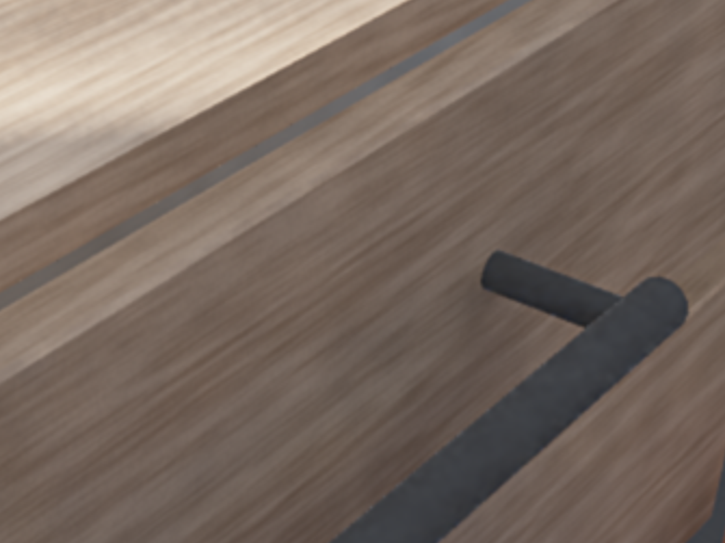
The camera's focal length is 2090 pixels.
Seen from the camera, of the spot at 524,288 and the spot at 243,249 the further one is the spot at 524,288.
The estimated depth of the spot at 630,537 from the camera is 53.0 cm.
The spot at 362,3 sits 35.3 cm from the camera.
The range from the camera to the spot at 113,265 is 29.7 cm.
